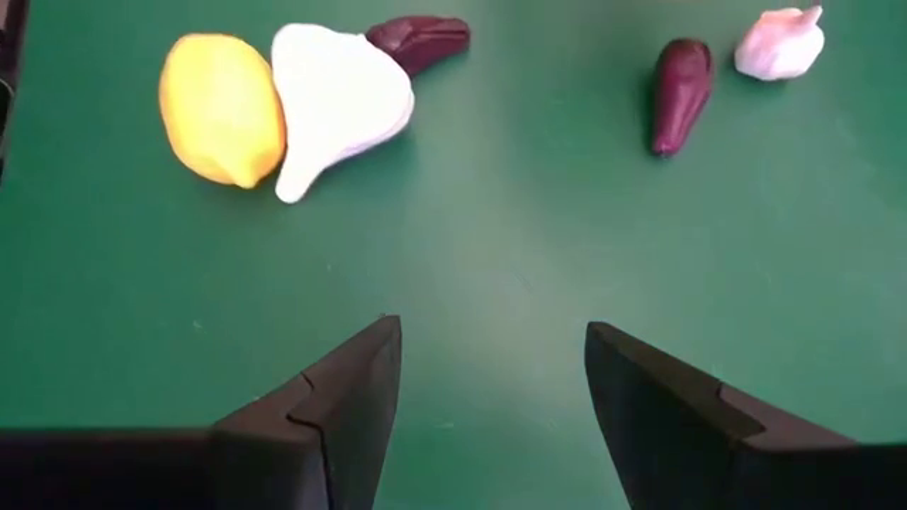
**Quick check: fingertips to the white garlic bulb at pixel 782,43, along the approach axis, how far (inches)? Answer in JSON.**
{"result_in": 5.5}

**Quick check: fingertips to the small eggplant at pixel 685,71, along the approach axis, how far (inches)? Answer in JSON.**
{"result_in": 5.2}

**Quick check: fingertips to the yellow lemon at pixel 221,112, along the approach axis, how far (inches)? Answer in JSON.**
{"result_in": 3.5}

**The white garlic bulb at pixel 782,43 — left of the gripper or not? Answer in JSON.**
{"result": false}

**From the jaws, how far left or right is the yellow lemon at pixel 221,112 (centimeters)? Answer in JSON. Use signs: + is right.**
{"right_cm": -10.0}

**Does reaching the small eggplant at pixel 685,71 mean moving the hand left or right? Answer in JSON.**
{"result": "right"}

